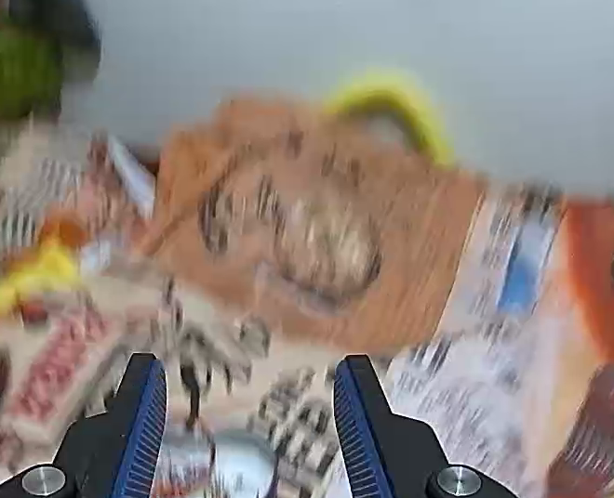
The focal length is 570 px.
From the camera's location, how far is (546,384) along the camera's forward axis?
48.4 cm

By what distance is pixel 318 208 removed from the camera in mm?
675

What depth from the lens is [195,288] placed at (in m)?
0.611

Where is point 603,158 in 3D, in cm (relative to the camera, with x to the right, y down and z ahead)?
(76.6, -22.3, 132.3)

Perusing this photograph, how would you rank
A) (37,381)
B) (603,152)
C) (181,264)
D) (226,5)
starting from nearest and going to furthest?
(37,381) → (181,264) → (603,152) → (226,5)

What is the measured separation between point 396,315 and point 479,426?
0.230 meters

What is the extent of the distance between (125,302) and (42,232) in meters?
0.426

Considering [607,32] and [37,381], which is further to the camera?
[607,32]

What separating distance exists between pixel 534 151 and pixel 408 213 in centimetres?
80.2

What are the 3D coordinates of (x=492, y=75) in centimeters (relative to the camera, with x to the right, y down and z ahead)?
(46.7, -42.2, 132.7)

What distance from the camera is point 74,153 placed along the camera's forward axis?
1.045m

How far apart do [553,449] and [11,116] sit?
1645 millimetres

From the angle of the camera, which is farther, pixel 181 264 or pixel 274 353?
pixel 181 264

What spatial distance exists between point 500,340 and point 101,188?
2.566 ft

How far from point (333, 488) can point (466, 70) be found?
1.208 m

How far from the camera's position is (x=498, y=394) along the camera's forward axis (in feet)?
1.499

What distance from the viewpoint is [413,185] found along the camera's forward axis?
79.6cm

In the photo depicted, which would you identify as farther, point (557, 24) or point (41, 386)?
point (557, 24)

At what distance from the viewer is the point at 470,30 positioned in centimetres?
128.9

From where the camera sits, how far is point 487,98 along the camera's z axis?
1.359 meters

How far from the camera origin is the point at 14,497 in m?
0.070

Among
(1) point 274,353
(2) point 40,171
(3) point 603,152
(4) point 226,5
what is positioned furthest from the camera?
(4) point 226,5

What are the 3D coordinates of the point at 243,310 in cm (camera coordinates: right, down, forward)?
(-6.6, 6.5, 59.9)
